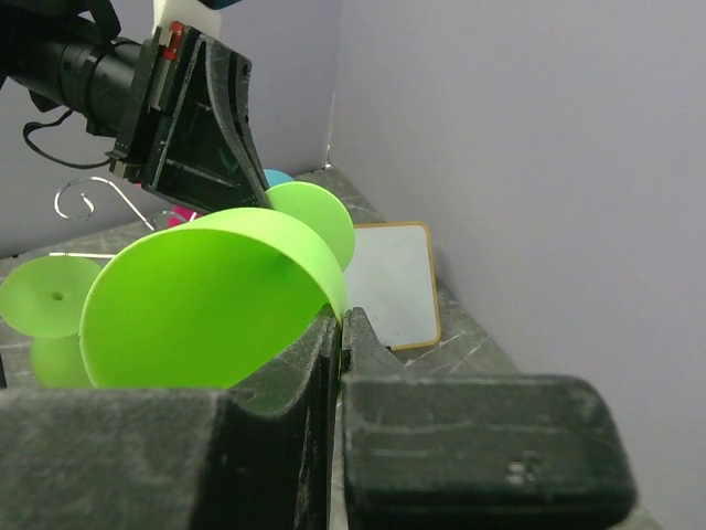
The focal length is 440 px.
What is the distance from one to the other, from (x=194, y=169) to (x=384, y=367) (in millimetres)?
224

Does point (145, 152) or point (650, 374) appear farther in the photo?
point (650, 374)

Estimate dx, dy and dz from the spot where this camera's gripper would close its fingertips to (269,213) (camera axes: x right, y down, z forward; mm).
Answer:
(-29, -34, 3)

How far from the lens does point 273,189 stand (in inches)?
11.01

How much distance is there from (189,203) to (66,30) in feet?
0.417

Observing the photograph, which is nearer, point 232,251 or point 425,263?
point 232,251

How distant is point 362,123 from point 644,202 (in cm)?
56.2

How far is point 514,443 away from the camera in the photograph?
32 mm

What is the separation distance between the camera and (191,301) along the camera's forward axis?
169mm

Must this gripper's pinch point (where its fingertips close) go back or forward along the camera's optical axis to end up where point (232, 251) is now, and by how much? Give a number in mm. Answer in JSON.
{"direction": "forward", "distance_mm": 29}

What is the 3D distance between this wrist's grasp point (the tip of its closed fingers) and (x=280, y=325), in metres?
0.053

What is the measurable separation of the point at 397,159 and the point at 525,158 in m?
0.292

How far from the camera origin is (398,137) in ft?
2.671

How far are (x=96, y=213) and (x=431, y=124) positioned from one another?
638 mm

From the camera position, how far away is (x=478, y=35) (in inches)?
23.41

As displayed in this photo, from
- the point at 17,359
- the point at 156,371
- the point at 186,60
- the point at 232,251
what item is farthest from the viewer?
the point at 17,359

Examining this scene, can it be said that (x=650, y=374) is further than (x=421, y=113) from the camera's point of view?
No

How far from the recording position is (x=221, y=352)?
175 mm

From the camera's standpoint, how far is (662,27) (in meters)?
0.422

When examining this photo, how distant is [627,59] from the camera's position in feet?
1.494

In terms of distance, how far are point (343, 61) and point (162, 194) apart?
27.70 inches

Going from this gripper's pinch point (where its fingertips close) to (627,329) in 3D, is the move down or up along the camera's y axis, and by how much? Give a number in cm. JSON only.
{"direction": "down", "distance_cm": 7.2}

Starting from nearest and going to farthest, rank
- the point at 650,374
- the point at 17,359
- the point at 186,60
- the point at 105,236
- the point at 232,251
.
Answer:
the point at 232,251
the point at 186,60
the point at 650,374
the point at 17,359
the point at 105,236

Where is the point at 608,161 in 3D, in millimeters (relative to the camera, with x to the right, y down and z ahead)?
(291, -118, 506)

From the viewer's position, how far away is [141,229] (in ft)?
2.711

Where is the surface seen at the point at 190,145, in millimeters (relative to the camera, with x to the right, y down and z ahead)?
(-106, -72, 269)

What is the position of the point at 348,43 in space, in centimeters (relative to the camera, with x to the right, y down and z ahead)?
(-2.6, -42.3, 83.7)
